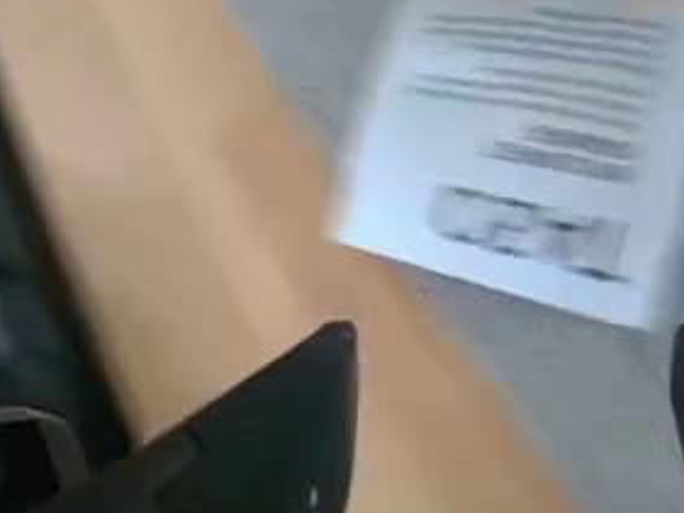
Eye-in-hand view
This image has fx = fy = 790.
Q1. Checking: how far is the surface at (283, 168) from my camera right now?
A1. 7in.

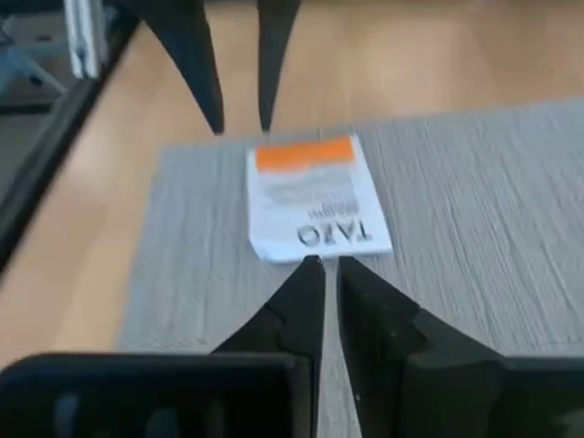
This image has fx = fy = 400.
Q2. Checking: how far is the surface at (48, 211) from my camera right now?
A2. 9in.

